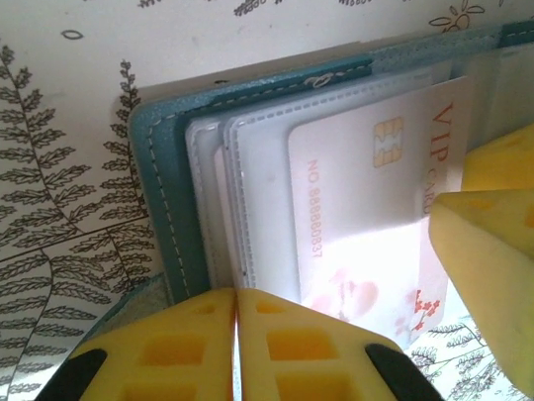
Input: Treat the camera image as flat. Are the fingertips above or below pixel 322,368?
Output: above
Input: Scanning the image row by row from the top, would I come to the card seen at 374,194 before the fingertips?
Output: yes
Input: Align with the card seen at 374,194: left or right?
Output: right
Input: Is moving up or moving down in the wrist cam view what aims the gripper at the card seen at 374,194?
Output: up
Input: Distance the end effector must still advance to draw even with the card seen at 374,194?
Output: 15 millimeters
